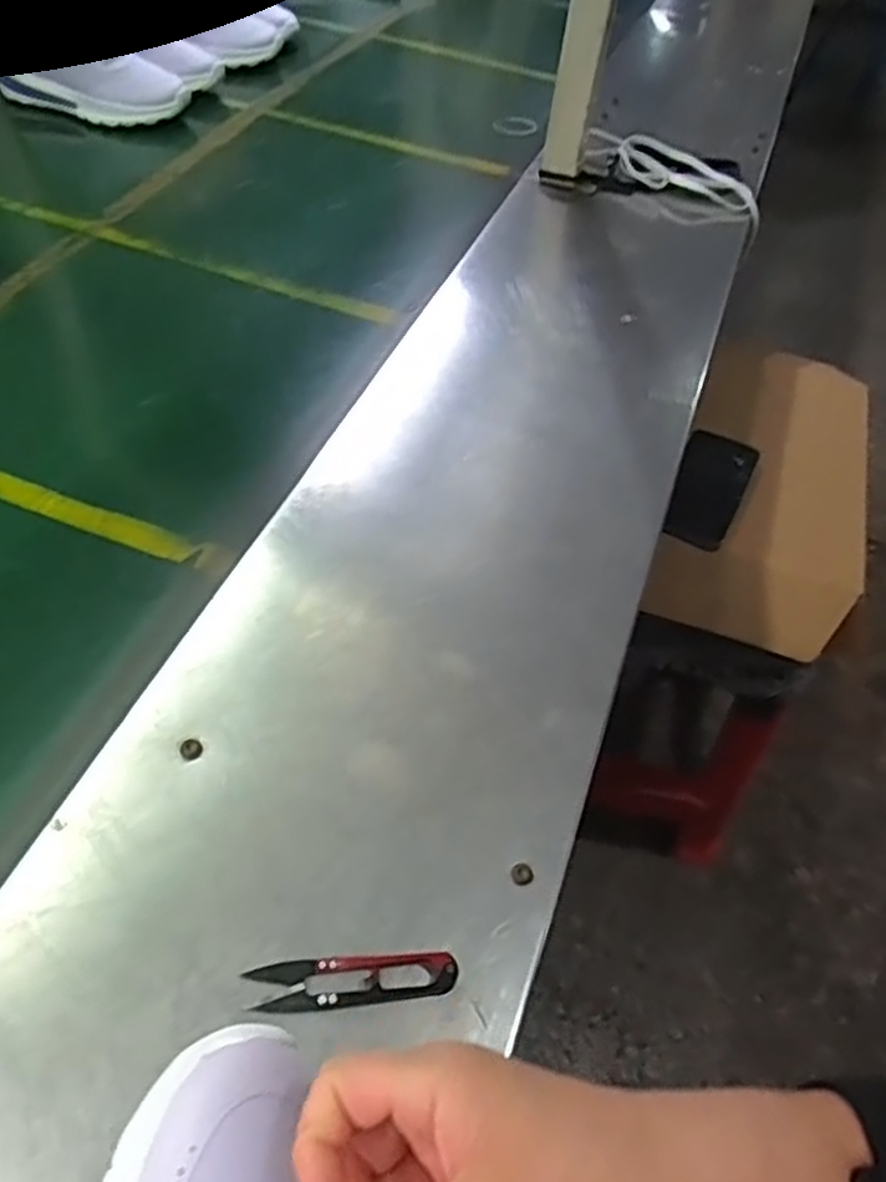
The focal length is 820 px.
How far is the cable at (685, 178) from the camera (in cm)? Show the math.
Opposite edges: (587, 136), (759, 222)
Physical size ≈ 22.4 cm
Size in pixels = √((759 - 587)² + (222 - 136)²) = 192 px
Distance = focal length · physical size / size in pixels = 820 · 22.4 / 192 = 95.7 cm
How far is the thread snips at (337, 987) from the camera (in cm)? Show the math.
Opposite edges: (243, 979), (456, 961)
Physical size ≈ 10.6 cm
Size in pixels = √((456 - 243)² + (979 - 961)²) = 214 px
Distance = focal length · physical size / size in pixels = 820 · 10.6 / 214 = 40.6 cm
